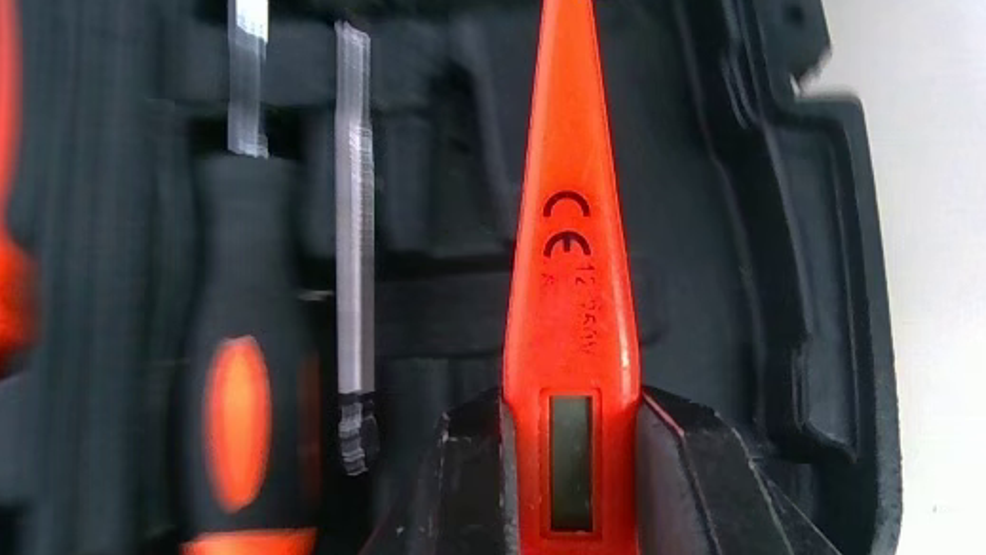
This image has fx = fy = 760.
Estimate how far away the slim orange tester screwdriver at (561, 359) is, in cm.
9.6
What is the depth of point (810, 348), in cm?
13.7
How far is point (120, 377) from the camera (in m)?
0.130
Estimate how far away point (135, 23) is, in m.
0.143
